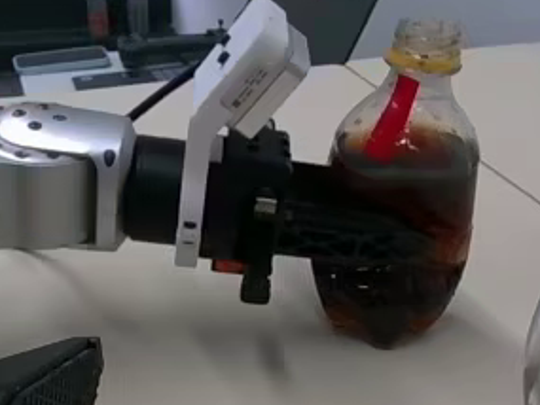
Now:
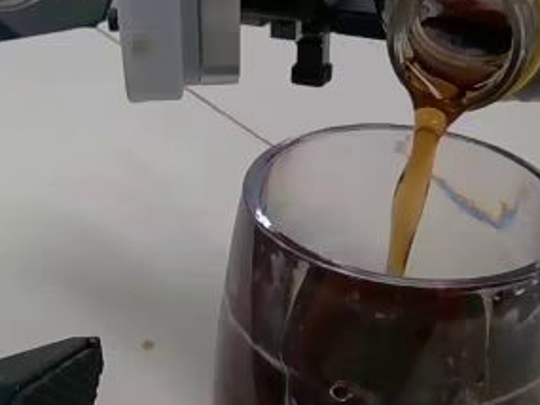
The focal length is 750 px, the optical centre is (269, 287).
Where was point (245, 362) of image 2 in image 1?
moved
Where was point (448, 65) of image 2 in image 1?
moved
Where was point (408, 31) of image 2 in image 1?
moved
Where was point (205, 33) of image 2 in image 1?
moved
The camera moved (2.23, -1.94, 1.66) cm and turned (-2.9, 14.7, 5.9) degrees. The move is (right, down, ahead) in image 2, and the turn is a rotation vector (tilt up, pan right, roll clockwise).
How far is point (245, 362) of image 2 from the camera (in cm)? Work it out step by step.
Same point in image 1: it moved, so can't triangulate
Estimated depth: about 14.4 cm
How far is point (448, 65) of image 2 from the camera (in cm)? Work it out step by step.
Same point in image 1: it moved, so can't triangulate
Estimated depth: about 14.5 cm
